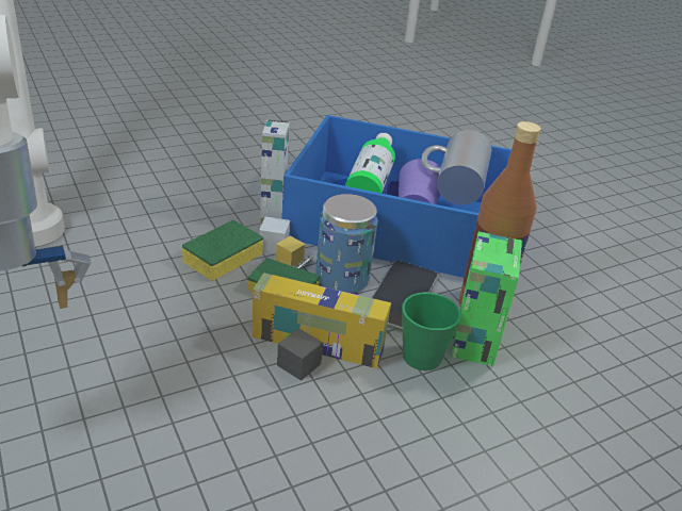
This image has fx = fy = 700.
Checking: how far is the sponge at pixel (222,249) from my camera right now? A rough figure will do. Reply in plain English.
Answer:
Looks like 110 cm.
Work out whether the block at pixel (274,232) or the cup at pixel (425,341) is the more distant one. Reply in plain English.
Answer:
It's the block.
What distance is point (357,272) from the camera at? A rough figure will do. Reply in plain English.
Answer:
Estimated at 106 cm.
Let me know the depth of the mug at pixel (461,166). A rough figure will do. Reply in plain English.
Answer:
The mug at pixel (461,166) sits about 113 cm away.
